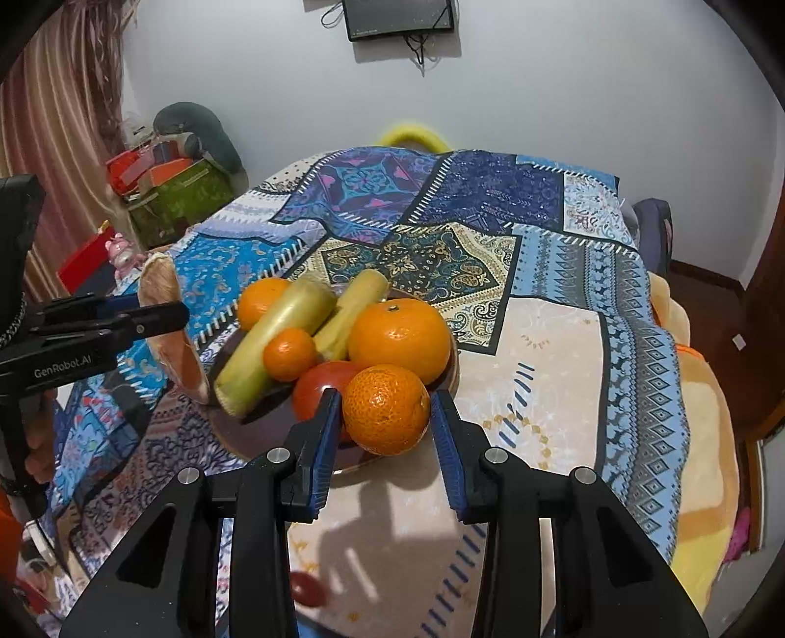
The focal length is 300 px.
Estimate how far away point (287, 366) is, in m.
0.166
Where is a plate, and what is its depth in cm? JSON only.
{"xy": [255, 432], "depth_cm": 18.4}
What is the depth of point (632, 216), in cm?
42.8
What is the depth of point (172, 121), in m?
0.982
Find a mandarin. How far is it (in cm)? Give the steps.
Position in the image: (385, 410)
Edge pixels: (383, 364), (389, 456)
Size in the image = √((389 - 383)² + (456 - 364)²) = 92 px
Real size ≈ 3.7 cm
Depth = focal length × real size / size in the image = 300 × 3.7 / 92 = 12.1 cm
